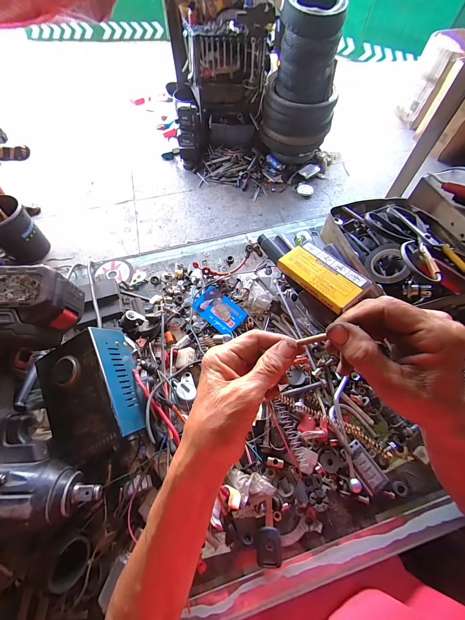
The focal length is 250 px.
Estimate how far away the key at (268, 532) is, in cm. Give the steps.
Endpoints: (267, 498), (271, 568)
True size ~ 8.2 cm
Size in pixels = sqrt((271 - 267)**2 + (568 - 498)**2) = 70 px
Depth = focal length * true size / size in pixels = 250 * 8.2 / 70 = 29.3 cm
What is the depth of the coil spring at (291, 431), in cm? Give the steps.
Endpoints: (275, 400), (306, 467)
True size ~ 10.0 cm
Size in pixels = sqrt((306 - 275)**2 + (467 - 400)**2) = 74 px
Depth = focal length * true size / size in pixels = 250 * 10.0 / 74 = 33.8 cm
